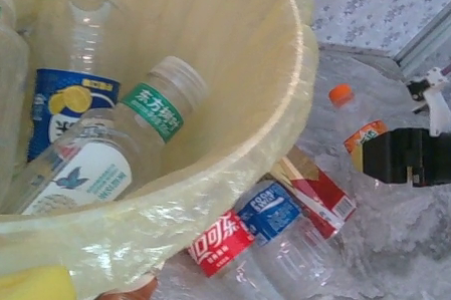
Would at least one of these be false in the camera view: 'the white-labelled bottle @ (99, 165) is left of the gripper', 'the gripper is right of the white-labelled bottle @ (99, 165)'?
No.
Using screen coordinates where y increases downward, is the dy needed to move a cursor from the white-labelled bottle @ (99, 165) to the blue-and-yellow-labelled bottle @ (69, 104) positive or negative?
Negative.
Relative to the white-labelled bottle @ (99, 165), is a rightward gripper move in the camera view a move away from or toward it?
Away from.
